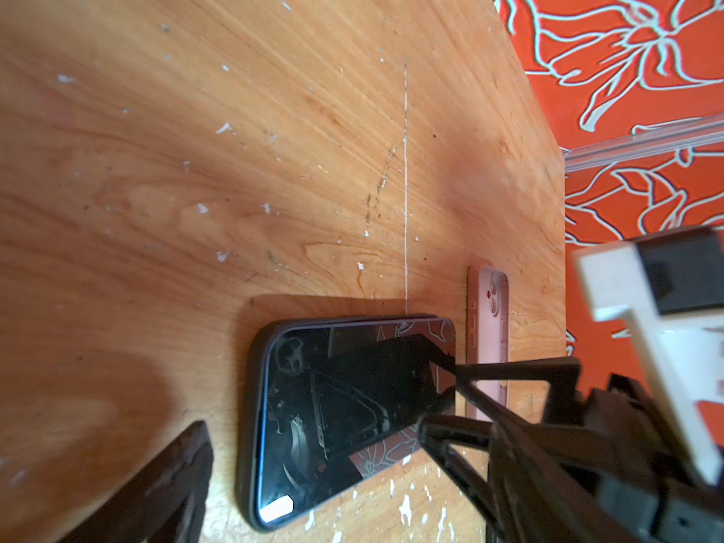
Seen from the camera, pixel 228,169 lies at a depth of 117 millimeters.
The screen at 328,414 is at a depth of 140 millimeters.
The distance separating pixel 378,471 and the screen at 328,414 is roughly 53 millimeters.
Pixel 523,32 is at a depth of 429 millimeters.
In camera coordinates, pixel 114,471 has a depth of 90 millimeters.
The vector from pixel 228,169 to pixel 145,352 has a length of 68 millimeters.
